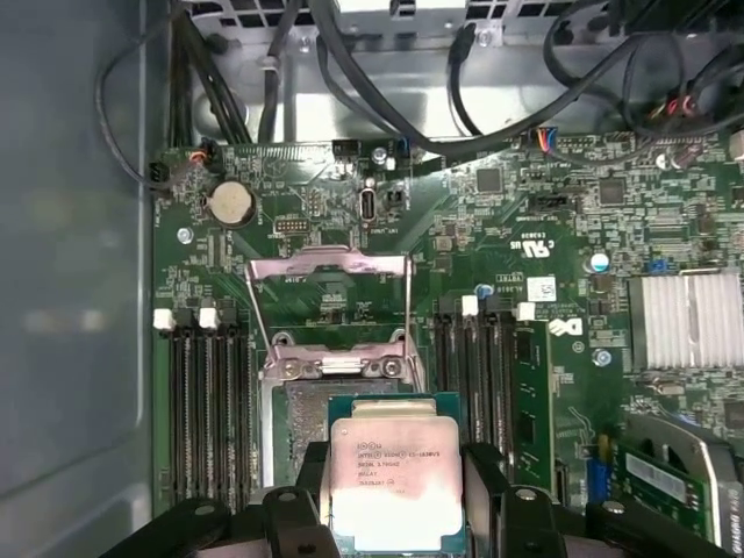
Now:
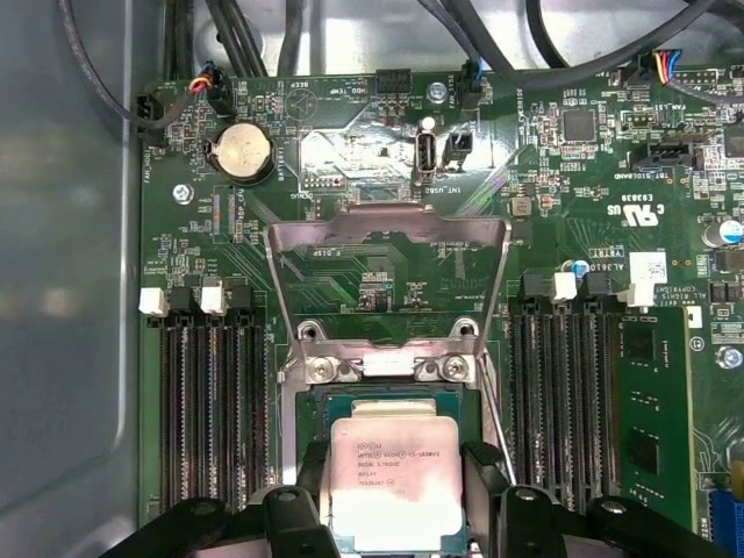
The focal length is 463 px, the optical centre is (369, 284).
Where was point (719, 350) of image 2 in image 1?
[594, 352]
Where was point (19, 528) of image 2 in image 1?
[75, 479]
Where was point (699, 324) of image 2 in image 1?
[580, 332]
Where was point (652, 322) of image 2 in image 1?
[530, 332]
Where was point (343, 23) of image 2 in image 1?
[309, 97]
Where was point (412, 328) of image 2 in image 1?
[360, 337]
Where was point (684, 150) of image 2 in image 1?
[563, 201]
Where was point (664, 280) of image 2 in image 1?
[553, 299]
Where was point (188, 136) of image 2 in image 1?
[189, 190]
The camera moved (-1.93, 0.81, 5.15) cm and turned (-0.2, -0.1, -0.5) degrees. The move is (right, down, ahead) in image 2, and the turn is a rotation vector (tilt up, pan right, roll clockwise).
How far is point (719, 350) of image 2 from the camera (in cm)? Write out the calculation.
In image 1: (594, 352)
Lens distortion: small
Without the rotation = (594, 352) rotated by (0.2, 0.1, 0.5) degrees = (594, 352)
Shift in x = 594 - 719 = -125 px
Pixels from centre = 594 - 369 = 225 px
Depth = (focal length * move right - pixels from centre * move ahead) / shift = (463 * (-1.93) - 225 * 5.15) / (-125) = (-893.59 - 1158.75) / (-125) = -2052.34 / (-125) = 16.4 cm
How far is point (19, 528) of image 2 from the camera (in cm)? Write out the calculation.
In image 1: (75, 479)
Lens distortion: small
Without the rotation = (75, 479) rotated by (0.2, 0.1, 0.5) degrees = (75, 474)
Shift in x = 75 - 19 = 56 px
Pixels from centre = 75 - 369 = -294 px
Depth = (focal length * move right - pixels from centre * move ahead) / shift = (463 * (-1.93) - (-294) * 5.15) / 56 = (-893.59 - (-1514.1)) / 56 = 620.51 / 56 = 11.1 cm
